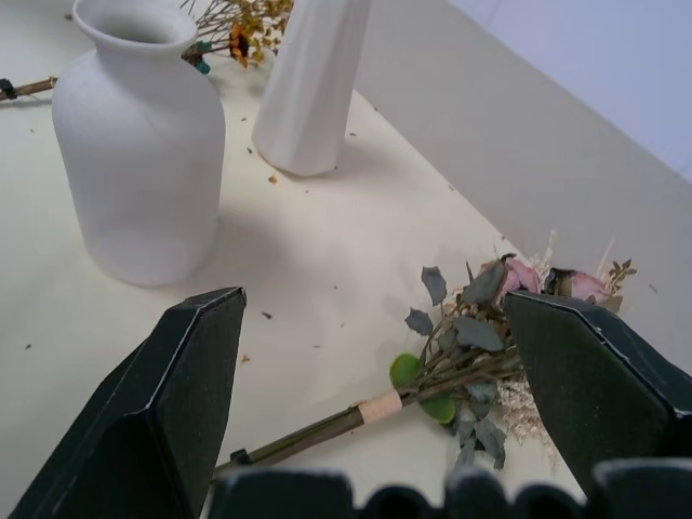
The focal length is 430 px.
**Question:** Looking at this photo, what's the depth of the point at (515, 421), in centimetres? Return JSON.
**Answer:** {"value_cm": 25.3}

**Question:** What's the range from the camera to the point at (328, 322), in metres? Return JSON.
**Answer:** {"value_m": 0.269}

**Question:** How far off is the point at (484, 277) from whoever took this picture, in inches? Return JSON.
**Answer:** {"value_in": 9.7}

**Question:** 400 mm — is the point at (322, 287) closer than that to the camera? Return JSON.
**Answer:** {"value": true}

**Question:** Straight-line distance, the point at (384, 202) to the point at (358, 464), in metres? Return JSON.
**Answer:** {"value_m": 0.211}

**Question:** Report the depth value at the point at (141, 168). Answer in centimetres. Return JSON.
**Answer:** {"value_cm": 18.4}

